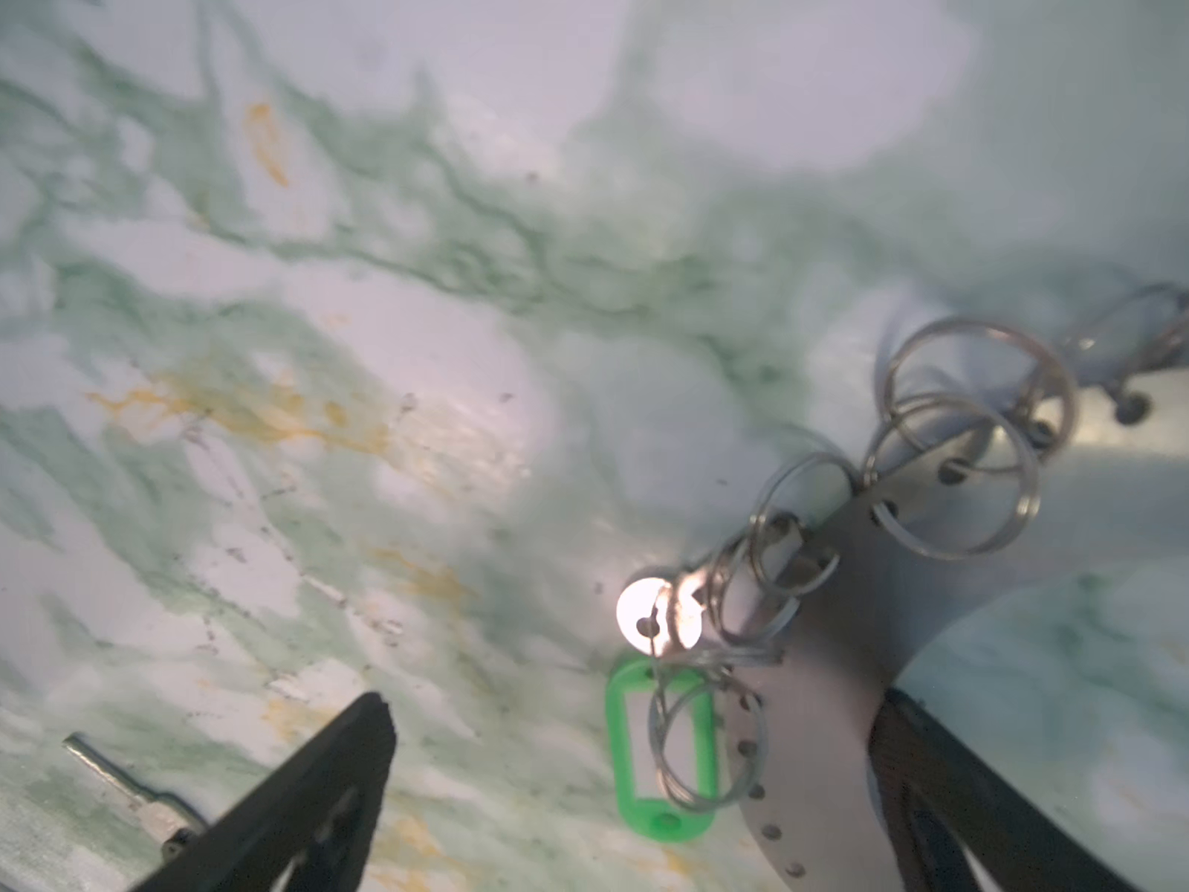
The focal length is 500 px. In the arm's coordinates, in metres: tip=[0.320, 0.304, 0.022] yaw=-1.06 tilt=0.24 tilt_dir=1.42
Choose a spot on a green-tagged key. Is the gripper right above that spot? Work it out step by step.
Green-tagged key: at (661, 749)
Where the gripper would land: (634, 673)
Offset right in the image ~ 0.006 m
Offset up in the image ~ -0.018 m
Image right, in the arm's axes = (cos(yaw), sin(yaw)) = (cos(-1.06), sin(-1.06)) = (0.489, -0.872)
Image up, in the arm's axes = (-sin(yaw), cos(yaw)) = (0.872, 0.489)
Move = offset right * image right + offset up * image up = 0.006 * (0.489, -0.872) + (-0.018) * (0.872, 0.489) = (-0.013, -0.014) m
Goal = tip + move = (0.320, 0.304) + (-0.013, -0.014) = (0.307, 0.290) m
Length of the move = sqrt((-0.013)**2 + (-0.014)**2) = 0.019 m
Lined up (within 0.02 m)? 0.019 < 0.02, so yes
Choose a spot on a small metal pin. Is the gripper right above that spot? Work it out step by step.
Small metal pin: at (124, 779)
Where the gripper would land: (634, 673)
Offset right in the image ~ -0.168 m
Offset up in the image ~ -0.073 m
Image right, in the arm's axes = (cos(yaw), sin(yaw)) = (cos(-1.06), sin(-1.06)) = (0.489, -0.872)
Image up, in the arm's axes = (-sin(yaw), cos(yaw)) = (0.872, 0.489)
Move = offset right * image right + offset up * image up = -0.168 * (0.489, -0.872) + (-0.073) * (0.872, 0.489) = (-0.146, 0.111) m
Goal = tip + move = (0.320, 0.304) + (-0.146, 0.111) = (0.174, 0.415) m
Length of the move = sqrt((-0.146)**2 + 0.111**2) = 0.183 m
Lined up (within 0.02 m)? 0.183 >= 0.02, so no
